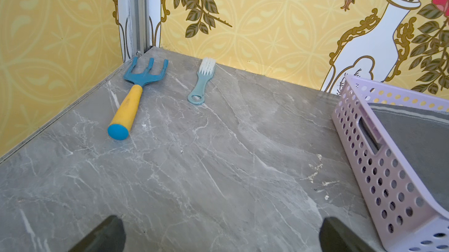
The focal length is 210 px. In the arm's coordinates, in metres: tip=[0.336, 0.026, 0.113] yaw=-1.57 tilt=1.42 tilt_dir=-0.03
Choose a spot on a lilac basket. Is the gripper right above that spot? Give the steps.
Lilac basket: pixel (422, 234)
Spot straight below the gripper: below the image
Gap right in the image ≈ 0.197 m
Gap up in the image ≈ 0.042 m
Image right, in the arm's axes = (cos(yaw), sin(yaw)) = (cos(-1.57), sin(-1.57)) = (0.001, -1.000)
Image up, in the arm's axes = (-sin(yaw), cos(yaw)) = (1.000, 0.001)
Move = gap right * image right + gap up * image up = 0.197 * (0.001, -1.000) + 0.042 * (1.000, 0.001) = (0.042, -0.197) m
New position = tip + move = (0.336, 0.026) + (0.042, -0.197) = (0.378, -0.171) m
Distance to move = sqrt(0.042^2 + (-0.197)^2) = 0.201 m
Lined up (within 0.02 m)? 0.201 >= 0.02, so no
